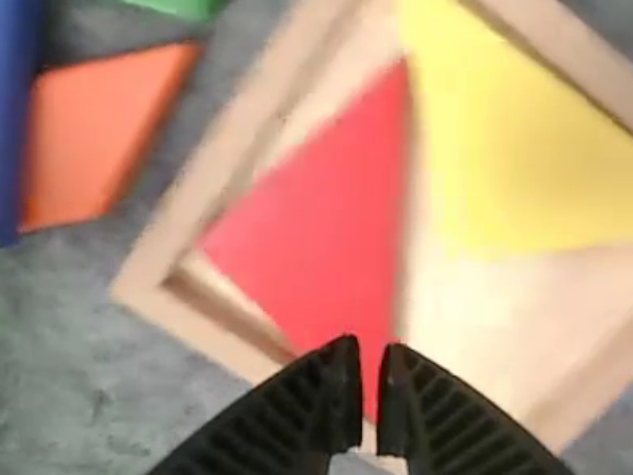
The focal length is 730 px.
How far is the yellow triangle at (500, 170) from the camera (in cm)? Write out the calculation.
Real span ≈ 4.7 cm
Edge pixels: (446, 238), (569, 86)
Apparent span = √((569 - 446)² + (238 - 86)²) = 196 px
Depth = focal length × real span / apparent span = 730 × 4.7 / 196 = 17.5 cm
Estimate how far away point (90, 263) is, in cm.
19.4
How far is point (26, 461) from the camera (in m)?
0.219
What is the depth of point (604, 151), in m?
0.168
